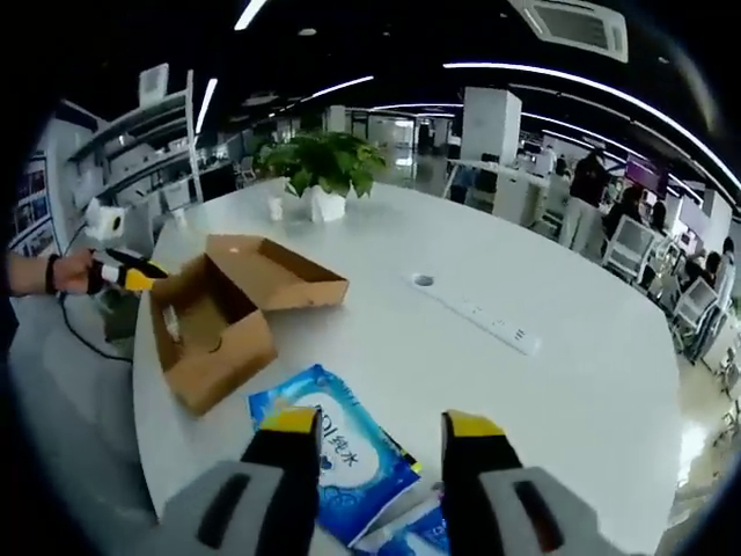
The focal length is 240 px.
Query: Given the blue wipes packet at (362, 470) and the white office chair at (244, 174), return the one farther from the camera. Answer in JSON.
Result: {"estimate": "white office chair"}
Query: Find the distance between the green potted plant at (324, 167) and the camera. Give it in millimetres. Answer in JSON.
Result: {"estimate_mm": 606}
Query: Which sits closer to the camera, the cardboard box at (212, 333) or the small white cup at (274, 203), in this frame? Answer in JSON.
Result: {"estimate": "cardboard box"}
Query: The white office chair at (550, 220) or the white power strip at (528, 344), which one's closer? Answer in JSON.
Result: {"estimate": "white power strip"}
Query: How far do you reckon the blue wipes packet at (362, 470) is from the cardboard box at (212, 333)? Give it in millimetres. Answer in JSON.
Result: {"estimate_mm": 341}
